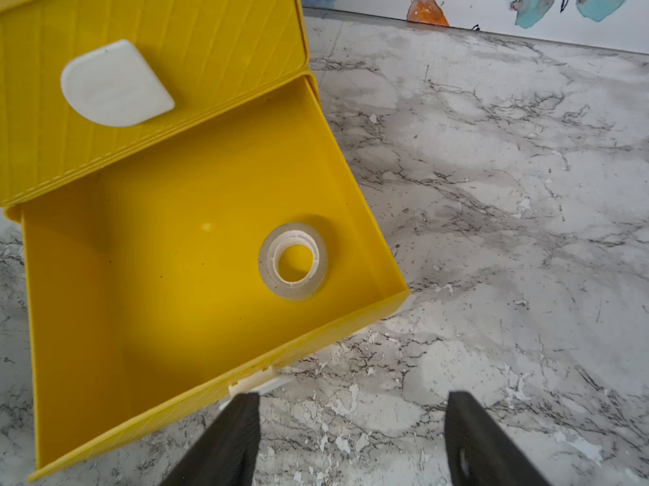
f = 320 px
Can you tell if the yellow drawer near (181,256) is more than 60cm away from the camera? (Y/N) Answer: N
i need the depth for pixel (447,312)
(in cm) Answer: 27.4cm
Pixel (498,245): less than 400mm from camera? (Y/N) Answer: Y
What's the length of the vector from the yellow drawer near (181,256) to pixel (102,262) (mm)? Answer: 53mm
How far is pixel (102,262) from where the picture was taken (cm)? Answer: 23.5cm
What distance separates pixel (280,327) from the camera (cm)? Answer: 21.1cm
